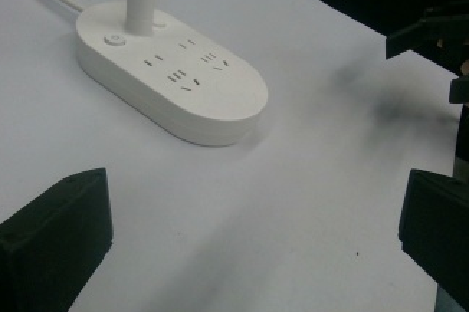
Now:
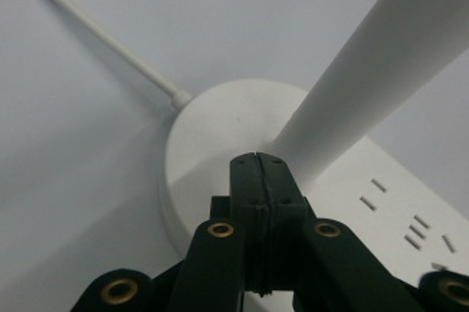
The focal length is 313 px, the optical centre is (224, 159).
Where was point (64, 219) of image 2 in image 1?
[19, 57]
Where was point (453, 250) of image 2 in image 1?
[227, 65]
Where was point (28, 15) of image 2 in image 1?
out of view
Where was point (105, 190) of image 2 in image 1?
[42, 50]
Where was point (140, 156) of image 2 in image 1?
[63, 39]
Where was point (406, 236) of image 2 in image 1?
[200, 57]
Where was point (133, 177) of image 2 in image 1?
[58, 47]
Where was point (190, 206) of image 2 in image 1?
[82, 34]
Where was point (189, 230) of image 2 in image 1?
[81, 41]
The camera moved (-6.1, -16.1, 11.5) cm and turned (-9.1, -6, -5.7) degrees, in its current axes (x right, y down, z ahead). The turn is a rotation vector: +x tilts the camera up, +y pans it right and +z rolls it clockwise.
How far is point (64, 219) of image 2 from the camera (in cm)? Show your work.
Same point in image 1: (19, 57)
Lens distortion: small
With the camera's turn undone = (19, 57) rotated by (9.1, 6, 5.7) degrees = (64, -12)
Disparity in y = -12 - 219 = -231 px
Pixels from centre = -12 - 159 = -171 px
Depth = (focal length * move down - pixels from centre * move ahead) / disparity = (313 * (-16.1) - (-171) * 11.5) / (-231) = (-5039.3 - (-1966.5)) / (-231) = -3072.8 / (-231) = 13.3 cm
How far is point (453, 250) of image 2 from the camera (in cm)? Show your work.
Same point in image 1: (227, 65)
Lens distortion: small
With the camera's turn undone = (227, 65) rotated by (9.1, 6, 5.7) degrees = (274, 9)
Disparity in y = 9 - 250 = -241 px
Pixels from centre = 9 - 159 = -150 px
Depth = (focal length * move down - pixels from centre * move ahead) / disparity = (313 * (-16.1) - (-150) * 11.5) / (-241) = (-5039.3 - (-1725)) / (-241) = -3314.3 / (-241) = 13.8 cm
